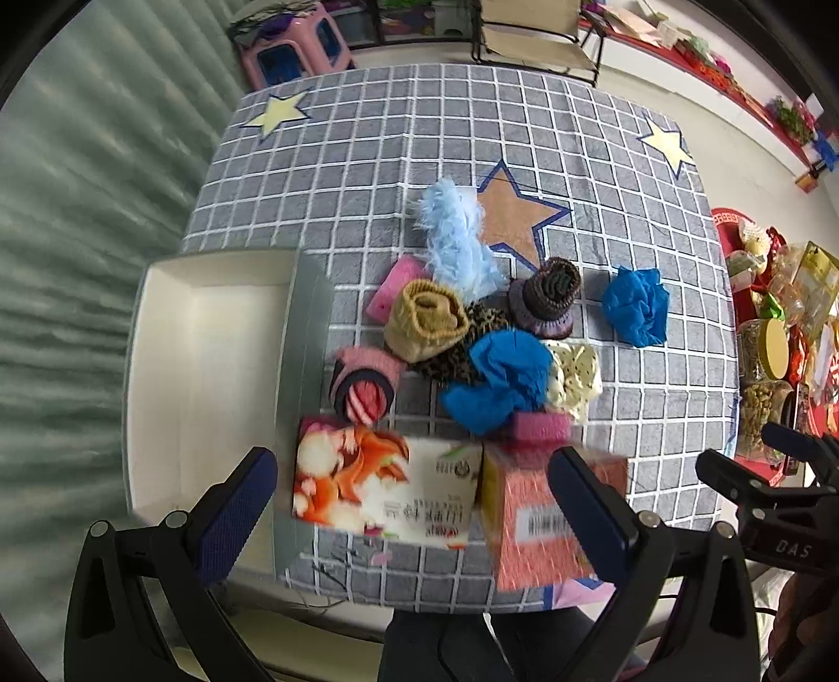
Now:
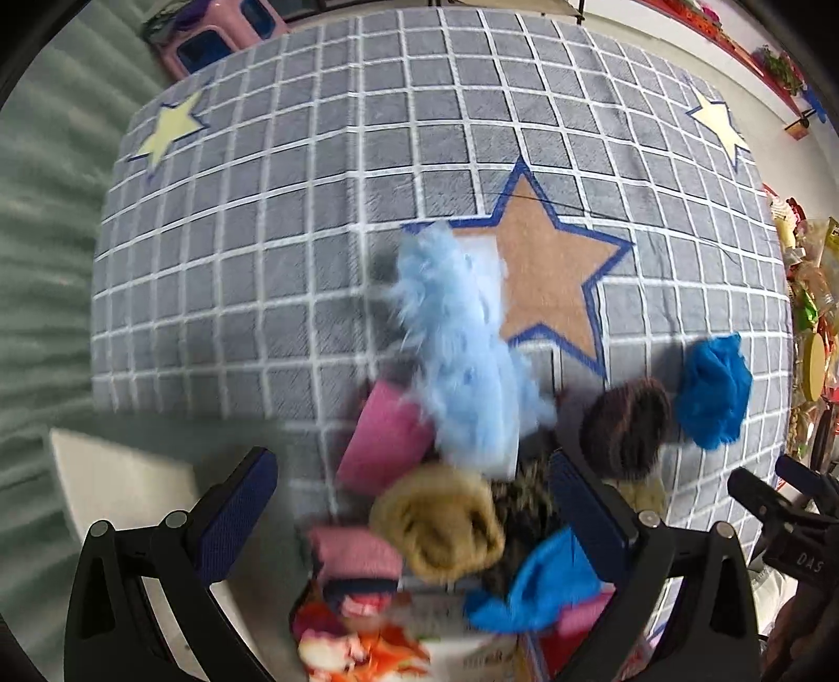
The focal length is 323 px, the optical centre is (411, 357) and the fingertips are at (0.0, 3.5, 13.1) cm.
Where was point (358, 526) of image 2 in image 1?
[372, 346]
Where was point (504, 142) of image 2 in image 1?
[493, 151]
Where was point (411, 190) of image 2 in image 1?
[436, 170]
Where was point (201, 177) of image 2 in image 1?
[304, 147]
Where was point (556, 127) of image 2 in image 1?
[528, 144]
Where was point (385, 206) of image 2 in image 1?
[420, 177]
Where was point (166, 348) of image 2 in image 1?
[260, 240]
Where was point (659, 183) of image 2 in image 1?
[598, 179]
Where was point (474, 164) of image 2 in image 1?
[473, 161]
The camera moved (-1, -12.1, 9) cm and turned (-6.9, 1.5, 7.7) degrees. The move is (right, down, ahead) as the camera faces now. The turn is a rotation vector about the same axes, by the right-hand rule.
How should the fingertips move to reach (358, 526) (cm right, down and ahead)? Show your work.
In image 1: (372, 346)
Lens distortion: too large to triangulate
Estimated depth ≈ 16.5 cm
Right of the camera ≈ -3.0 cm
Down from the camera ≈ 9.7 cm
Offset = (right, down, depth) − fingertips = (-3.0, 9.7, 16.5) − (0.0, 3.5, 13.1) = (-3.0, 6.2, 3.4) cm
Would closing now pinch that exact spot? no
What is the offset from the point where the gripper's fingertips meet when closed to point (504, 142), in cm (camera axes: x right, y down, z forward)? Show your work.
In image 1: (493, 151)
Lens distortion: too large to triangulate
Estimated depth ≈ 15.4 cm
Right of the camera ≈ 5.5 cm
Down from the camera ≈ -12.6 cm
Offset = (right, down, depth) − fingertips = (5.5, -12.6, 15.4) − (0.0, 3.5, 13.1) = (5.5, -16.1, 2.3) cm
Would closing now pinch that exact spot? no
